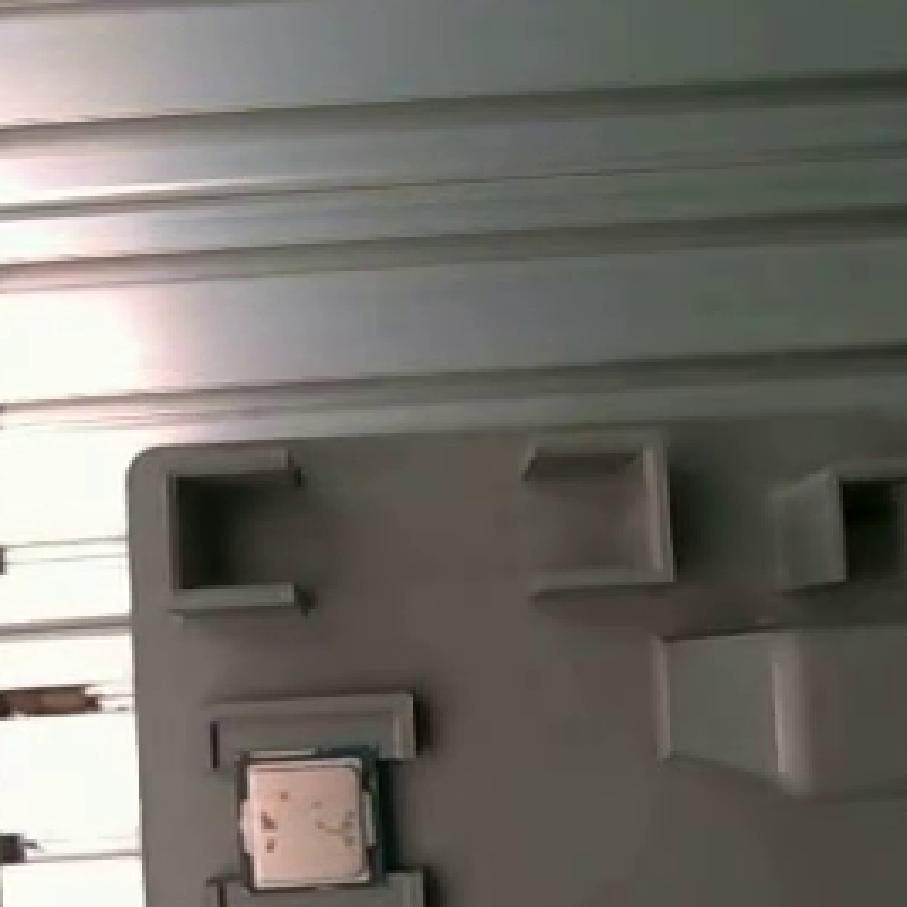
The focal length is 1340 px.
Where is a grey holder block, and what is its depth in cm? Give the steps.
Location: (810, 709)
Opposite edges: (796, 632), (805, 798)
Size in the image = sqrt((805 - 796)^2 + (798 - 632)^2) = 166 px
Actual size: about 2.8 cm
Depth = focal length * actual size / size in the image = 1340 * 2.8 / 166 = 22.6 cm
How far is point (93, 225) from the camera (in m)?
0.379
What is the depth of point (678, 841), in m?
0.364
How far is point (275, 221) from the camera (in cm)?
38.0
